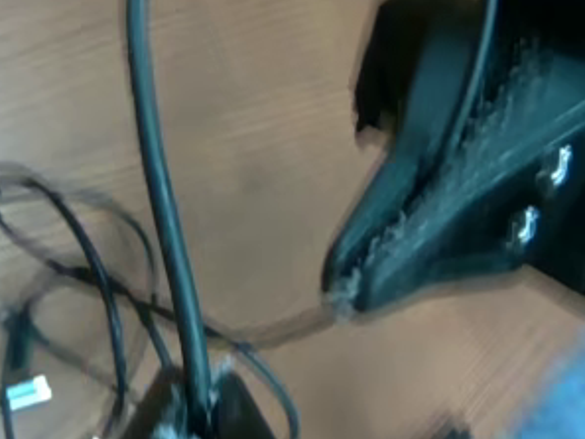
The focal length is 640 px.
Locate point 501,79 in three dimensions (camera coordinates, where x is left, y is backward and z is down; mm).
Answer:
(-52, -167, -36)

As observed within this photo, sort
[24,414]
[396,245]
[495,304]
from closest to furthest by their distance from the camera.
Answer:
[396,245], [24,414], [495,304]

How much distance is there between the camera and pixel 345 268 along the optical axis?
0.144m

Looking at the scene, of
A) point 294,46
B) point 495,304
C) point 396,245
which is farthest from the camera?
point 495,304

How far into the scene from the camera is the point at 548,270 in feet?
0.654

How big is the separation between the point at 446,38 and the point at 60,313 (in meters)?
0.354

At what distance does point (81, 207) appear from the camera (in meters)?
0.460

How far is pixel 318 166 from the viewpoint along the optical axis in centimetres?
63.7

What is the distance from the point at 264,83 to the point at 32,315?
1.018ft

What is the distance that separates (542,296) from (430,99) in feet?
2.549

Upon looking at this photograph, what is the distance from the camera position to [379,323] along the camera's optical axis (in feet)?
2.145

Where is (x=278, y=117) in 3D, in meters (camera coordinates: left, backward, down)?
(0.015, -0.614, -0.099)

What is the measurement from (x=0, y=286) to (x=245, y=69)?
0.302m

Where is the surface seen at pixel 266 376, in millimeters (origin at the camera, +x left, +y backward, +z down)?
(24, -549, 131)

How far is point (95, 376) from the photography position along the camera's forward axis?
17.58 inches

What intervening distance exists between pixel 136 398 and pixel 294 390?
15.3 cm

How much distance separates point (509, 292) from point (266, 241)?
0.380m

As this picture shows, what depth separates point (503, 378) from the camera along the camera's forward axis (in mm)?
776

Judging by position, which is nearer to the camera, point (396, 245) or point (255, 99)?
point (396, 245)

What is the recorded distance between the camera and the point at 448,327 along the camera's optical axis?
727 millimetres

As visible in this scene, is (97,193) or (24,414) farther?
(97,193)

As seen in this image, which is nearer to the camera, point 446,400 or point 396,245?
point 396,245

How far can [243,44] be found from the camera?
1.973 feet
